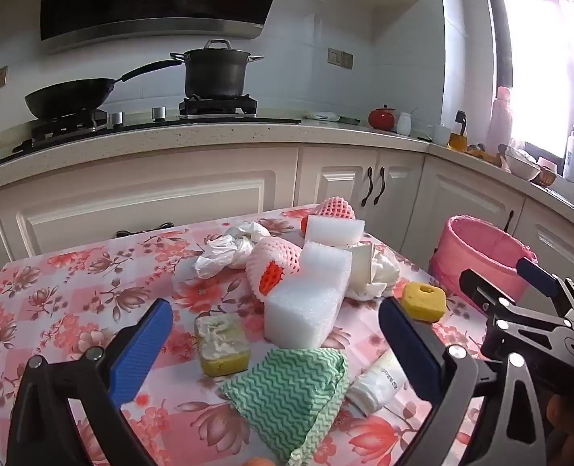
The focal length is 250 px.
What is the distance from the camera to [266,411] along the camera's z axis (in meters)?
0.175

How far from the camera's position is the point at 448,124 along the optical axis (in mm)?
944

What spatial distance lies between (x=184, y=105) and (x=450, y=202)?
0.945m

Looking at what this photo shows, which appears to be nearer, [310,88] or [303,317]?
[303,317]

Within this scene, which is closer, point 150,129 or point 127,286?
point 127,286

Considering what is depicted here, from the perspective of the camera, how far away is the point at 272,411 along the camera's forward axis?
0.171m

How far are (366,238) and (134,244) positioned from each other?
1.509 ft

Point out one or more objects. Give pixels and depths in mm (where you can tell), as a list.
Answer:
- green wavy cloth (297, 397): 171 mm
- dirty yellow sponge (223, 345): 217 mm
- floral-cloth table (55, 296)

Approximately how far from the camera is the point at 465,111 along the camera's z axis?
996mm

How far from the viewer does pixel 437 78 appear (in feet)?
2.751

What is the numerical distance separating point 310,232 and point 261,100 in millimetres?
871

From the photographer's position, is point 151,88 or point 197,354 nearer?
point 197,354

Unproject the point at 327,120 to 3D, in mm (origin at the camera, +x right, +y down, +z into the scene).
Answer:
(198, -531, 1088)

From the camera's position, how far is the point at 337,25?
959 millimetres

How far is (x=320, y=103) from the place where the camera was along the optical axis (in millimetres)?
1143

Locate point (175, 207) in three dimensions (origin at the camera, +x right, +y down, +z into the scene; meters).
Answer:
(-0.231, -0.052, 0.480)

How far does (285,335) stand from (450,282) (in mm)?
339

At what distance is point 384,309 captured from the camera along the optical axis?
0.357 ft
